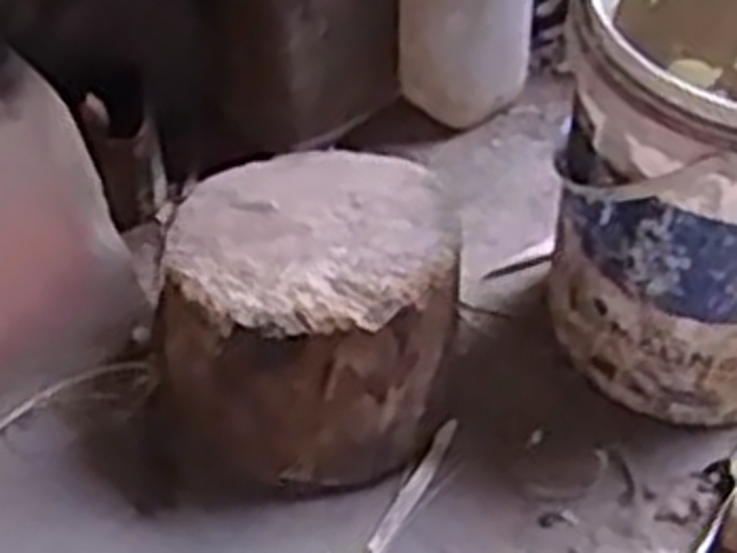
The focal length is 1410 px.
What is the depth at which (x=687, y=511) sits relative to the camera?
1.220 m

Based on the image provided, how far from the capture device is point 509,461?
4.029 ft

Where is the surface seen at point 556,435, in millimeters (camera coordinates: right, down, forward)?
(171, 145, 1261)

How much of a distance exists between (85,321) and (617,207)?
0.489 m

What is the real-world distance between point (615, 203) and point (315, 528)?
36.3 centimetres

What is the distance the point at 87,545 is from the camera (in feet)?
3.817

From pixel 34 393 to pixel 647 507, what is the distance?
55.4cm

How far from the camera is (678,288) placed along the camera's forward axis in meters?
1.147

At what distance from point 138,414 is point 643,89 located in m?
0.529

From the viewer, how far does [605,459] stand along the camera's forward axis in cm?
123.5

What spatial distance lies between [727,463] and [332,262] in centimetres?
40.7

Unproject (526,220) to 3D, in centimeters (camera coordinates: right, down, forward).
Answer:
(16.2, -5.5, 144.1)

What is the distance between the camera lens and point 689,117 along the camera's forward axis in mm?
1025

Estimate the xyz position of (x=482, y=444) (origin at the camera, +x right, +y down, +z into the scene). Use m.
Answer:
(0.101, 0.149, 1.235)

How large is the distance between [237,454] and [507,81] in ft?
1.801

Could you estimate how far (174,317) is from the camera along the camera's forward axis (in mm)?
1179

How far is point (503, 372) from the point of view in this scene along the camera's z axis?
1297 mm

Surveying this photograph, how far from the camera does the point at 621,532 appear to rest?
120.1cm
